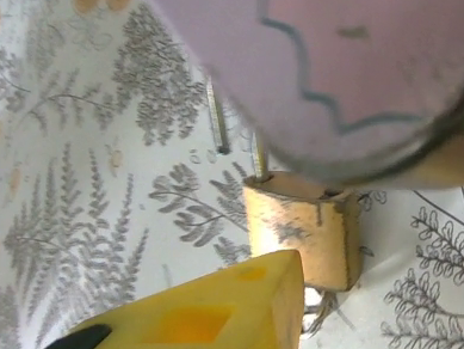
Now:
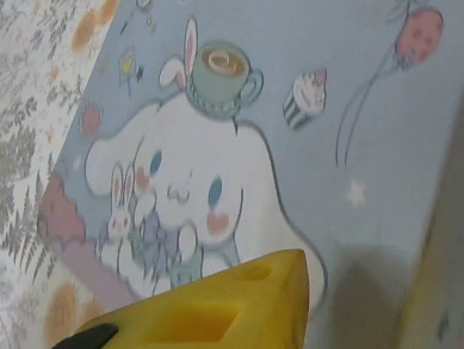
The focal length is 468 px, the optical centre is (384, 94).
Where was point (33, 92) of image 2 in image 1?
out of view
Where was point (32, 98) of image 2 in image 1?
out of view
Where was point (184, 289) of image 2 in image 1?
on the gripper
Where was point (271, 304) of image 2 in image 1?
on the gripper
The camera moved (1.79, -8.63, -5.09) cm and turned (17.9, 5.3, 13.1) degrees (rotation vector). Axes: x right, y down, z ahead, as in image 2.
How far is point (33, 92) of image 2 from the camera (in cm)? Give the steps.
In image 1: out of view, so can't triangulate
Depth ≈ 44.2 cm
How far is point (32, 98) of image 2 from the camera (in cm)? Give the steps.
In image 1: out of view, so can't triangulate
Depth ≈ 43.9 cm
